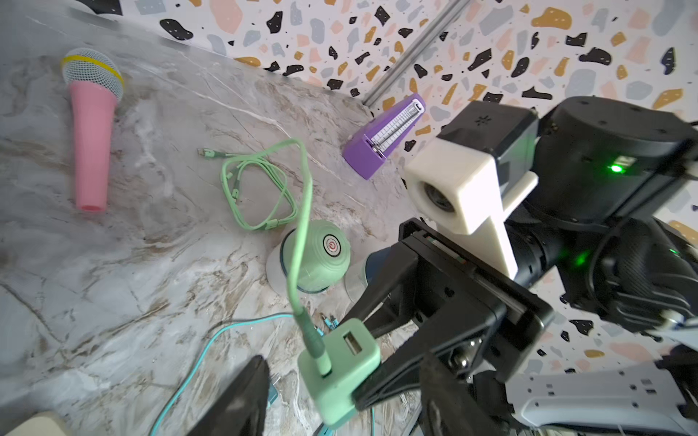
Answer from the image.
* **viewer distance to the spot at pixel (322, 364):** 11.1 cm
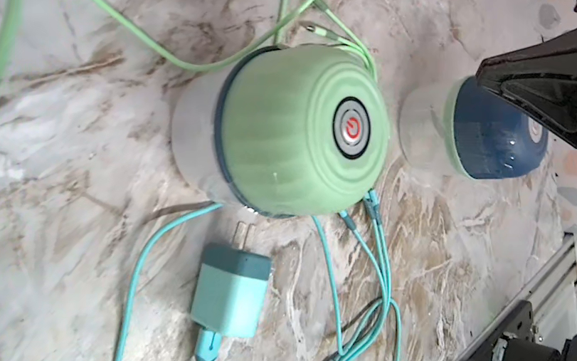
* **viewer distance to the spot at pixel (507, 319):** 61.0 cm
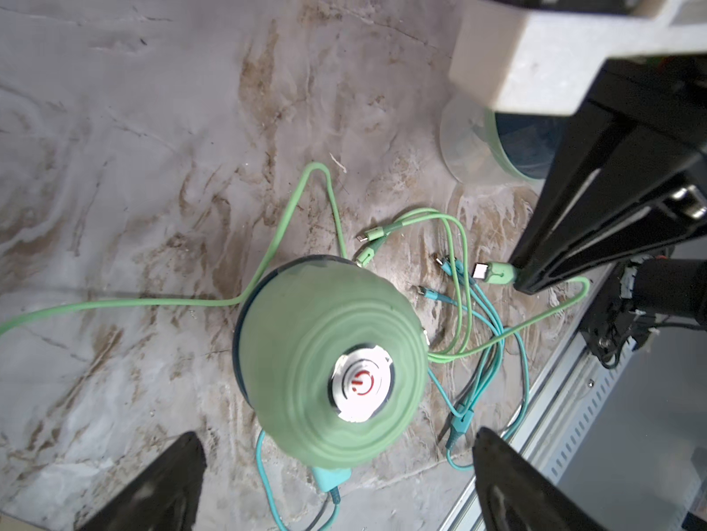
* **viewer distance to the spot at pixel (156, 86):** 17.5 cm
